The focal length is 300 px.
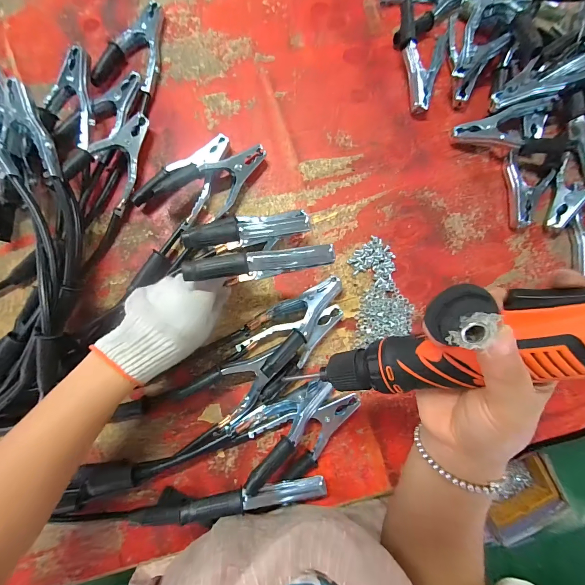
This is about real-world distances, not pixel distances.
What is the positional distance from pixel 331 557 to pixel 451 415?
0.133 m

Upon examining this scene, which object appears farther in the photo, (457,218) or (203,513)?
(457,218)

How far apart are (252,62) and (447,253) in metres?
0.393

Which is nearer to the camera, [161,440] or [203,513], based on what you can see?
[203,513]

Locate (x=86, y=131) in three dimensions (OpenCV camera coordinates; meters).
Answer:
(-0.266, -0.207, 0.393)

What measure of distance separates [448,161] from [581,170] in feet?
0.618

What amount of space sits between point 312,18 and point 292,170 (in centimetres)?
25.1

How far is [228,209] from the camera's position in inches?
16.01

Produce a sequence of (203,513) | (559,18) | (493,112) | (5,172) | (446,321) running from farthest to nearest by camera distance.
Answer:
1. (559,18)
2. (493,112)
3. (5,172)
4. (203,513)
5. (446,321)

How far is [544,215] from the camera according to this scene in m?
0.428

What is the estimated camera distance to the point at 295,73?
44.7 centimetres

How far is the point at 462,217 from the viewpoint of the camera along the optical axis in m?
0.425

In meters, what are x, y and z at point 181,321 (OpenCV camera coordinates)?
(-0.103, 0.027, 0.284)

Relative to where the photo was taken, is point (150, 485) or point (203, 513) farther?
point (150, 485)

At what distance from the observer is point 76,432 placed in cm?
25.4

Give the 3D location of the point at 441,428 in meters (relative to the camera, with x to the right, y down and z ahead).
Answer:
(0.100, 0.091, 0.204)

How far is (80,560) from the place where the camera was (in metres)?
0.346

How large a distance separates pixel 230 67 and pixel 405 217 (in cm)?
33.5

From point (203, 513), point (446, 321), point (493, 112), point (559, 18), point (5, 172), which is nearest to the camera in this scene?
point (446, 321)

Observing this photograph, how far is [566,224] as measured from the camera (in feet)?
1.369

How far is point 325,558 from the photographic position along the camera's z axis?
0.218m

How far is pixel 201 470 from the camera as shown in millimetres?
371

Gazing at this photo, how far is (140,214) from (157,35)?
0.272 metres
